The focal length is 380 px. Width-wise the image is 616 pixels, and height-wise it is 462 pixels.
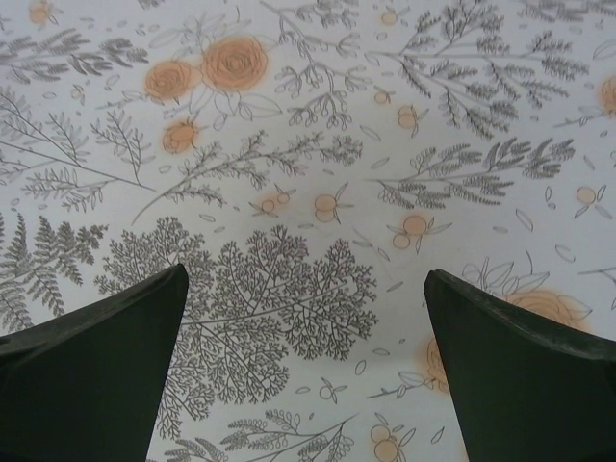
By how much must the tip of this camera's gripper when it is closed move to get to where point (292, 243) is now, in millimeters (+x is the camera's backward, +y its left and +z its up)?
(-47, 7, 12)

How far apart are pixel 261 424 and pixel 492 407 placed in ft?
0.379

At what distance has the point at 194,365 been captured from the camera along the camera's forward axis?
18.4cm

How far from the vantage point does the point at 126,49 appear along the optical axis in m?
0.232

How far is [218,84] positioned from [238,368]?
6.26 inches

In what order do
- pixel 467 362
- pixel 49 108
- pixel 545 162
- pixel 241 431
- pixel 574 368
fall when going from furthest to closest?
pixel 49 108 > pixel 545 162 > pixel 241 431 > pixel 467 362 > pixel 574 368

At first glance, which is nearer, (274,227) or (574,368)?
(574,368)

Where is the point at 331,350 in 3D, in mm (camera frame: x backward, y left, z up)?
(-182, -10, -59)

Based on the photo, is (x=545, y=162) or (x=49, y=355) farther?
(x=545, y=162)

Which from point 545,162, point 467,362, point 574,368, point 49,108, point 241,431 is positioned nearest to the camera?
point 574,368

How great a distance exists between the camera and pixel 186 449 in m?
0.175

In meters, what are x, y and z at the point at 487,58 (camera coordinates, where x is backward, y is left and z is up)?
(-0.217, -0.103, 0.099)

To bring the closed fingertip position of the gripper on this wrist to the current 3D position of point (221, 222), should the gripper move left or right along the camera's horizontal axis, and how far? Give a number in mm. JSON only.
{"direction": "left", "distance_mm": 45}

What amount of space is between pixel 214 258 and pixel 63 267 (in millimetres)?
82

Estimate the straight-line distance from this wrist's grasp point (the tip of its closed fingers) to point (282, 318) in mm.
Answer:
47

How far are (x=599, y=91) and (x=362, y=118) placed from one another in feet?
0.433

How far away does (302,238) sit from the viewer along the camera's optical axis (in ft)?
0.646

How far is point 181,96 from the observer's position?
222 mm

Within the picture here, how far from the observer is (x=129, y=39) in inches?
9.21

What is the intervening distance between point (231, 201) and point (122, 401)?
0.121 m

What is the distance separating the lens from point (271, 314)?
0.618 ft

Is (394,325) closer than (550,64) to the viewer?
Yes

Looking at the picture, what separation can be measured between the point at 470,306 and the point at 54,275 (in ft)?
0.667

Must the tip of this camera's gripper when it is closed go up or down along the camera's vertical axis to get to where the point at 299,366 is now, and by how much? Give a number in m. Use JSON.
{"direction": "down", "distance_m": 0.047}

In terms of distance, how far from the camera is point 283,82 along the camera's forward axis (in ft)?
0.723

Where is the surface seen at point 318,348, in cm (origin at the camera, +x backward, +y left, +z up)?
(-18.3, -0.4, -5.8)

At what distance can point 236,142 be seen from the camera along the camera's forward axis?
212 mm
